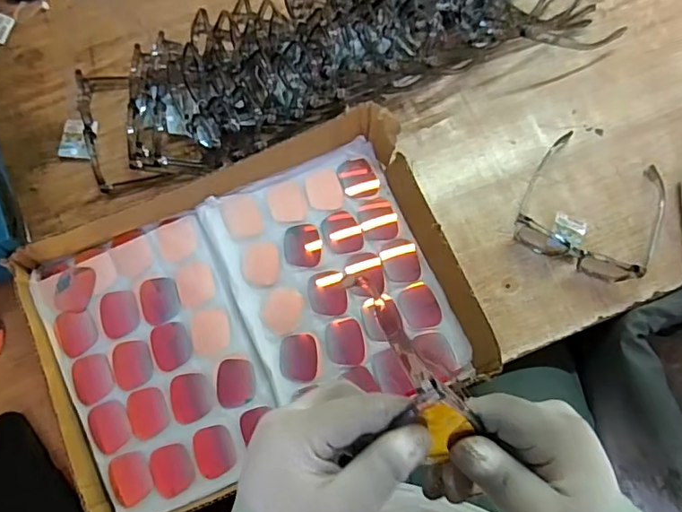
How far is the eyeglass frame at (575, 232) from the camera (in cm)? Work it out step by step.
Edges: (528, 180), (659, 237)
Actual span ≈ 15.8 cm
Apparent span = √((659 − 528)² + (237 − 180)²) = 143 px
Focal length ≈ 520 px
Distance from the camera = focal length × actual span ÷ apparent span = 520 × 15.8 ÷ 143 = 57.5 cm
